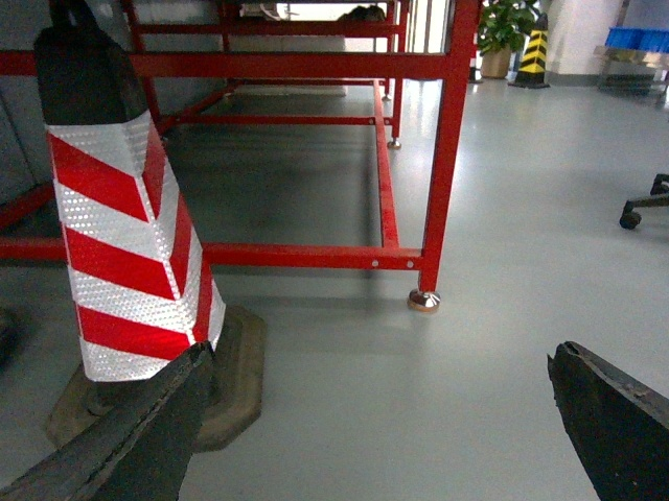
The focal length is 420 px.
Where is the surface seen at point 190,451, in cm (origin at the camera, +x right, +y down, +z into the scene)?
(-3.3, 4.2, 9.0)

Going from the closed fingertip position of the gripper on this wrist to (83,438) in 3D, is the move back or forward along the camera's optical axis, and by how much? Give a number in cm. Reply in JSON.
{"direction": "back", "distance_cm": 3.0}

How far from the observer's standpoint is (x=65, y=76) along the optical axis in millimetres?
513

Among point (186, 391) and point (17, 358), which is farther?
point (17, 358)

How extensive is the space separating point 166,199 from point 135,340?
0.764 ft

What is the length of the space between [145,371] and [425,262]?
2.015 feet

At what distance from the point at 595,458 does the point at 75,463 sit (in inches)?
3.73

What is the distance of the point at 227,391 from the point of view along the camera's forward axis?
2.514 feet

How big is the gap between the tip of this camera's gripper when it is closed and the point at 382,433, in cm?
69.1

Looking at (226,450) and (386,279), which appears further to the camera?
(386,279)

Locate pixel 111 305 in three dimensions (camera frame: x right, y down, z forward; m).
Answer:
(-0.356, 0.069, 0.640)

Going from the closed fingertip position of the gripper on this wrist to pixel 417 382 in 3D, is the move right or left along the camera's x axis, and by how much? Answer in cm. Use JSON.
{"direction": "right", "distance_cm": 14.1}

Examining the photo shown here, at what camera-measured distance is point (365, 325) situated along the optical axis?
3.213ft

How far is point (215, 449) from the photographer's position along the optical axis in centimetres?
70.1

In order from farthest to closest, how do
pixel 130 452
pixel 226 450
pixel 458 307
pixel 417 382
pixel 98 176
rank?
pixel 458 307
pixel 417 382
pixel 226 450
pixel 98 176
pixel 130 452

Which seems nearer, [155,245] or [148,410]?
[148,410]

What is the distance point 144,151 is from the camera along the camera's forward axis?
0.59 m

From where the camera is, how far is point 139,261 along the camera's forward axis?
2.026 feet

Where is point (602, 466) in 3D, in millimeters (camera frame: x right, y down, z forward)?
(51, 41, 82)

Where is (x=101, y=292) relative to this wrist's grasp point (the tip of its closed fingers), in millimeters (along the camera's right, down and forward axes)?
(-374, 26, 529)

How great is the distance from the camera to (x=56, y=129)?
1.757 ft

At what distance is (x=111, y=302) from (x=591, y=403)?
2.256 ft

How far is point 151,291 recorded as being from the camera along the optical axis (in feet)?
2.10

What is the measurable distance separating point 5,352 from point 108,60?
720 millimetres

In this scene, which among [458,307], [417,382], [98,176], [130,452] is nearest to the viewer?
[130,452]

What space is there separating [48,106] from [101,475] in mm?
614

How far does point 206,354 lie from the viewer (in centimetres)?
9.9
